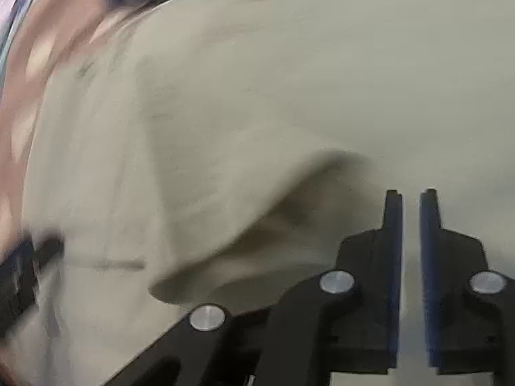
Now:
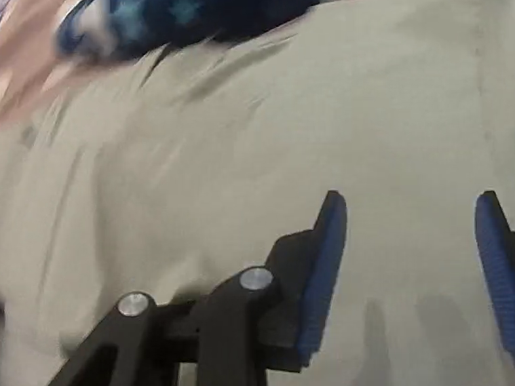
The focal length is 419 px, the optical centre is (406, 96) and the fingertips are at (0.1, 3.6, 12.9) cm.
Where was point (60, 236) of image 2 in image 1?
[131, 156]
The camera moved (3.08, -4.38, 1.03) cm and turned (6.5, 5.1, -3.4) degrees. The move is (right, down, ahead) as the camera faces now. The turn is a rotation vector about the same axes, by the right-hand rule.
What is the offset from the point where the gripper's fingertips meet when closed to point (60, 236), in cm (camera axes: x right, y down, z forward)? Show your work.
In image 1: (131, 156)
Lens distortion: too large to triangulate
Depth ≈ 18.9 cm
Right of the camera ≈ -22.4 cm
Down from the camera ≈ 9.1 cm
Offset = (right, down, depth) - fingertips = (-22.4, 9.1, 18.9) - (0.1, 3.6, 12.9) = (-22.5, 5.5, 6.0) cm
If I closed now, would that point be between the fingertips? no
